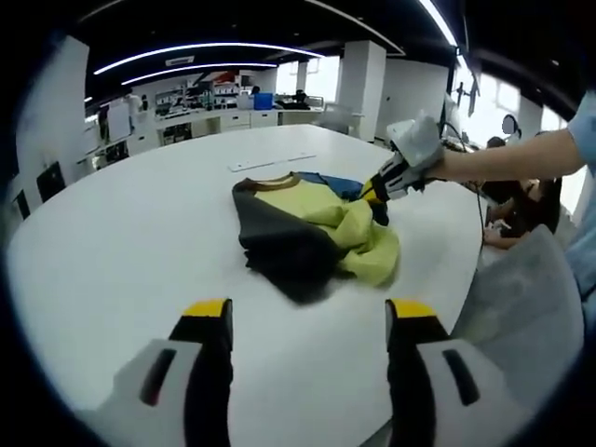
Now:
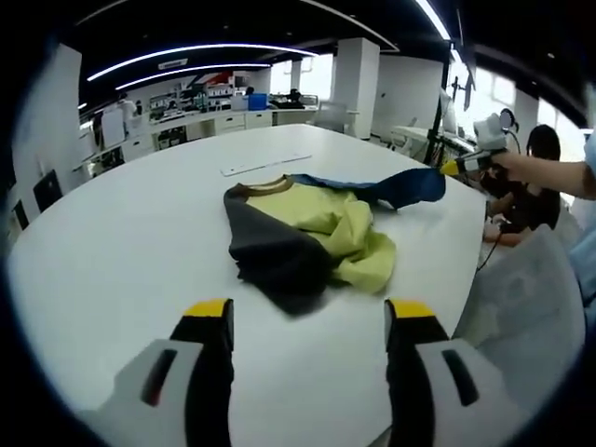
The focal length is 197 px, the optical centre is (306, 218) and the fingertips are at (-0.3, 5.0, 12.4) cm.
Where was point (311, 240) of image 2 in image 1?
[319, 232]
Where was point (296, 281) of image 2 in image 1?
[304, 270]
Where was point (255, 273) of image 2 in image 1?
[263, 262]
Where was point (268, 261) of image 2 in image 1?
[277, 250]
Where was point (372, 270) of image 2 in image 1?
[376, 262]
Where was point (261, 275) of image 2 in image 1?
[269, 264]
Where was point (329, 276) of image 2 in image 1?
[335, 266]
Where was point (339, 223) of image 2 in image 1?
[345, 217]
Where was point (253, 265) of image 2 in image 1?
[262, 255]
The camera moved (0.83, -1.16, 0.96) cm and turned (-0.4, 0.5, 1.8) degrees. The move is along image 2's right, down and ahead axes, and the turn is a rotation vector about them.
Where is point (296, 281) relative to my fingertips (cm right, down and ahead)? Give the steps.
Same point in image 1: (304, 270)
Lens distortion: too large to triangulate
Estimated depth ≈ 21.2 cm
Right of the camera ≈ -1.2 cm
Down from the camera ≈ 7.1 cm
From the fingertips = (right, down, depth) − fingertips = (-1.2, 7.1, 21.2) − (-0.3, 5.0, 12.4) = (-0.9, 2.1, 8.8) cm
Between the fingers? no
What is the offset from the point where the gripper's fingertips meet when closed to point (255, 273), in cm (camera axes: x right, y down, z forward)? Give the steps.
Same point in image 1: (263, 262)
Lens distortion: too large to triangulate
Estimated depth ≈ 22.2 cm
Right of the camera ≈ -6.1 cm
Down from the camera ≈ 6.5 cm
From the fingertips = (right, down, depth) − fingertips = (-6.1, 6.5, 22.2) − (-0.3, 5.0, 12.4) = (-5.8, 1.5, 9.8) cm
Between the fingers? no
